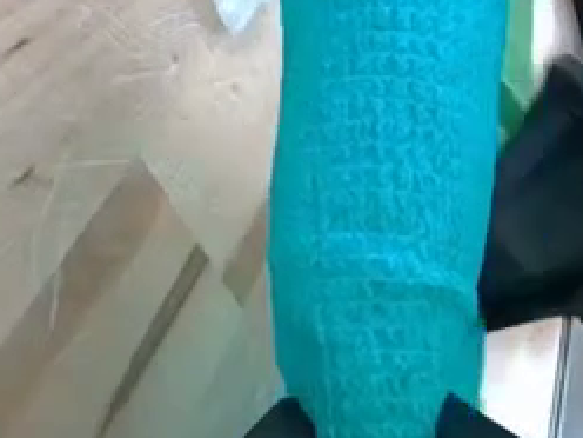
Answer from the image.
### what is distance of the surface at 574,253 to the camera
It's about 7.8 inches away.

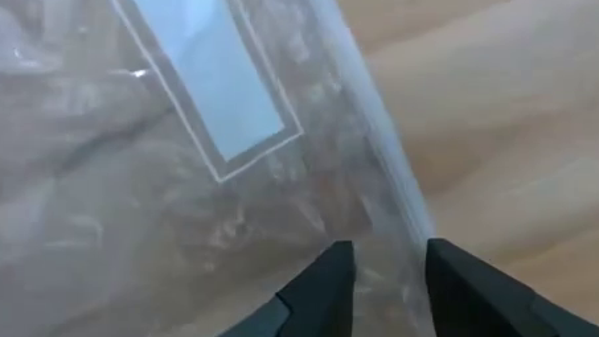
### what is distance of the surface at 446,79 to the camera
It's about 4.0 inches away.

